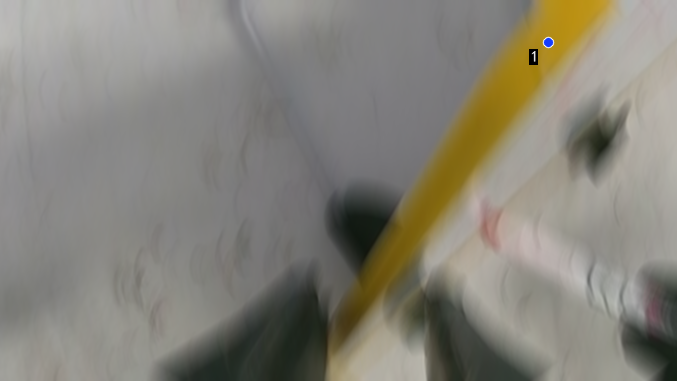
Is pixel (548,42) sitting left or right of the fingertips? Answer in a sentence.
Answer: Relative to the gripper, pixel (548,42) is on the right.
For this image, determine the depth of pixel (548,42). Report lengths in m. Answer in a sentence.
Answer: The estimated depth of pixel (548,42) from the camera is 0.082 m.
